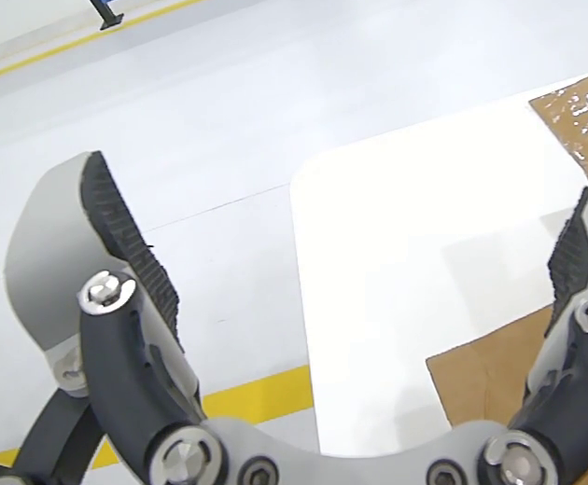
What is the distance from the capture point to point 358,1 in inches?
77.68

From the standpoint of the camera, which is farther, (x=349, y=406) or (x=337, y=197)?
(x=337, y=197)

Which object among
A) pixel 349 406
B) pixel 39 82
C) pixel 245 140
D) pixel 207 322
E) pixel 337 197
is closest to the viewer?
pixel 349 406

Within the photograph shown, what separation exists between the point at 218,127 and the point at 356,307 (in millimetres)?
1491

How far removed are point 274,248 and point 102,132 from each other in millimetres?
1109

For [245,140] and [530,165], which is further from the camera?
[245,140]

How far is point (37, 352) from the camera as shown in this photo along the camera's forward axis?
1.44m

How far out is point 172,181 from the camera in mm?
1673

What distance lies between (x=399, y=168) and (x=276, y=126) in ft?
4.08

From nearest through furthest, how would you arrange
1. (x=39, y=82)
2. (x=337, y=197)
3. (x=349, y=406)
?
(x=349, y=406)
(x=337, y=197)
(x=39, y=82)

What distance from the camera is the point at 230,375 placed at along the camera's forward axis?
47.87 inches

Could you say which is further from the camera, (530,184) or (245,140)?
(245,140)

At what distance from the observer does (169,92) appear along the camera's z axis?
200.6cm

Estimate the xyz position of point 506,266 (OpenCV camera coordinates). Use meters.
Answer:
(0.181, 0.022, 0.373)

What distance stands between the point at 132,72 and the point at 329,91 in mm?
1138

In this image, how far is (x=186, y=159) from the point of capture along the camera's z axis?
1.71 m

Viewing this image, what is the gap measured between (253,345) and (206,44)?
1590 millimetres

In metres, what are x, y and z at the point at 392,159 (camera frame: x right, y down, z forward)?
(0.108, -0.091, 0.481)

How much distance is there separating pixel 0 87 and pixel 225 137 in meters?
1.75

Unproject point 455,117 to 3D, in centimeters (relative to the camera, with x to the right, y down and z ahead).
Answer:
(18.5, -14.1, 48.5)

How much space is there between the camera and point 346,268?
0.42 metres

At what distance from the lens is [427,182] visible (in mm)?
448

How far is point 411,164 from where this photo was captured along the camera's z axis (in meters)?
0.47
